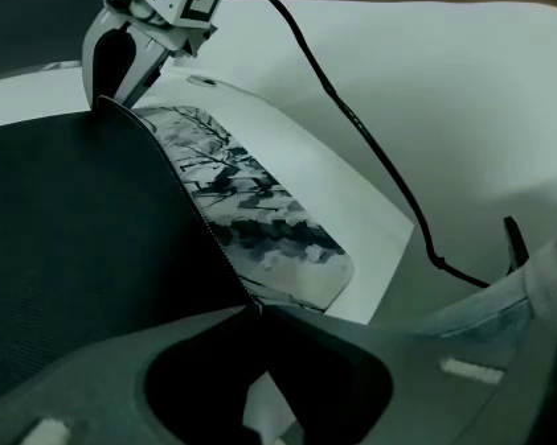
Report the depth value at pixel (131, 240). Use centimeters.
Close to 10.6 cm.
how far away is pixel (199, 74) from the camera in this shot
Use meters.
I'd estimate 0.364 m.
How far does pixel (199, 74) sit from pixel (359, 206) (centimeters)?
Close to 43.9 cm.
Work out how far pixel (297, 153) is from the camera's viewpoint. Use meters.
Close to 0.269 m.
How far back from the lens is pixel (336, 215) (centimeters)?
21.0 cm from the camera.
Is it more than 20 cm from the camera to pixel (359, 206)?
Yes.
